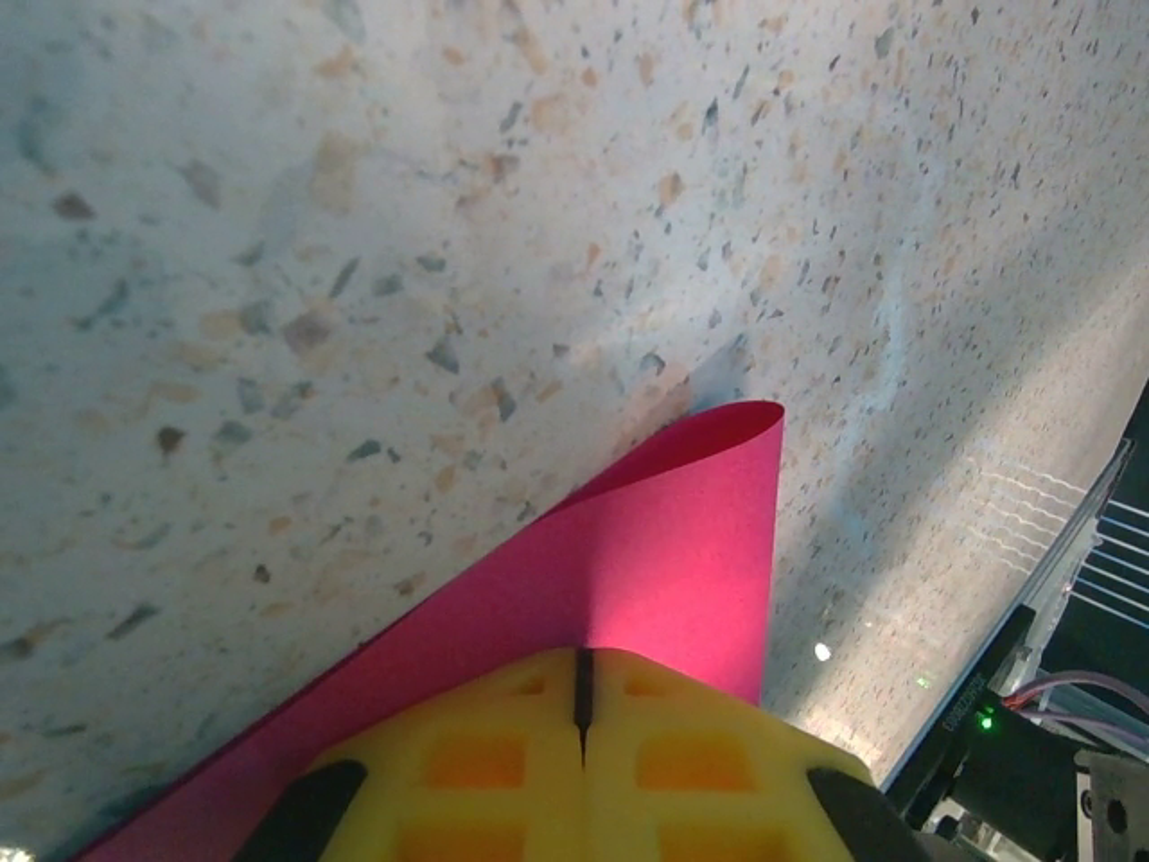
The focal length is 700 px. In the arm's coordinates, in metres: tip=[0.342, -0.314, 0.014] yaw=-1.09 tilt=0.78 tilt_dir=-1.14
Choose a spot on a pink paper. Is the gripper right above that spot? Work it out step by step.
Pink paper: at (649, 564)
Spot straight below the gripper: (569, 675)
Offset right in the picture ≈ 0.012 m
Offset up in the picture ≈ 0.014 m
Picture right, in the arm's axes = (cos(yaw), sin(yaw)) = (cos(-1.09), sin(-1.09)) = (0.462, -0.887)
Picture up, in the arm's axes = (-sin(yaw), cos(yaw)) = (0.887, 0.462)
Move = offset right × picture right + offset up × picture up = 0.012 × (0.462, -0.887) + 0.014 × (0.887, 0.462) = (0.018, -0.004) m
Target = tip + move = (0.342, -0.314) + (0.018, -0.004) = (0.360, -0.318) m
Distance to move = √(0.018² + (-0.004)²) = 0.018 m
Lined up (within 0.02 m)? 0.018 < 0.02, so yes
